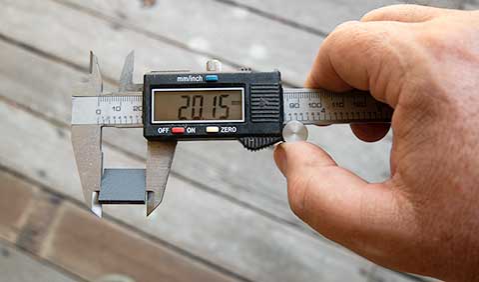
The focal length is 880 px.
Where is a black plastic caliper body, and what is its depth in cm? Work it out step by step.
Position in the image: (214, 107)
Endpoints: (143, 104), (282, 110)
Apparent size = √((282 - 143)² + (110 - 104)²) = 139 px
Actual size ≈ 6.5 cm
Depth = focal length × actual size / apparent size = 880 × 6.5 / 139 = 41.2 cm
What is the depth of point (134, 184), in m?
0.413
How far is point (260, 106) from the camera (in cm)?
41.0
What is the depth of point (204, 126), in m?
0.409
